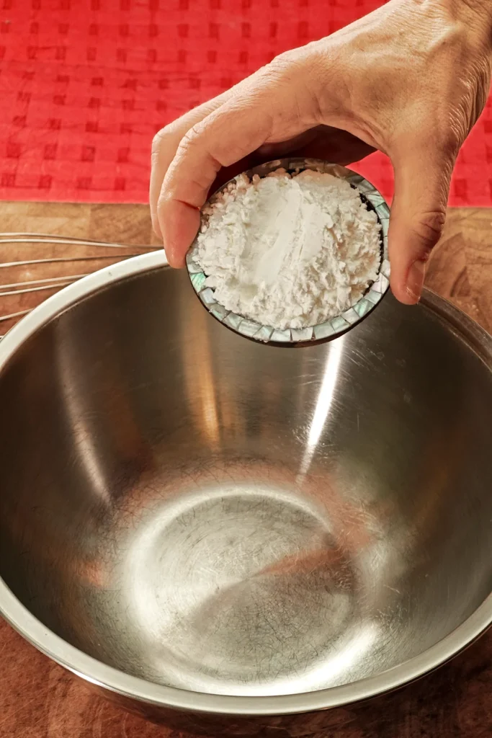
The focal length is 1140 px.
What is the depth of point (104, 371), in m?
0.542
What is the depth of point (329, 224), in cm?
44.8
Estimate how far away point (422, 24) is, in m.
0.456
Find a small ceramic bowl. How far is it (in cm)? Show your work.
Pixel: (334, 321)
Endpoints: (241, 335), (375, 189)
Apparent span = sqrt((375 - 241)^2 + (335 - 189)^2) = 198 px
Physical span ≈ 8.0 cm
Distance = focal length * physical span / apparent span = 1140 * 8.0 / 198 = 46.1 cm
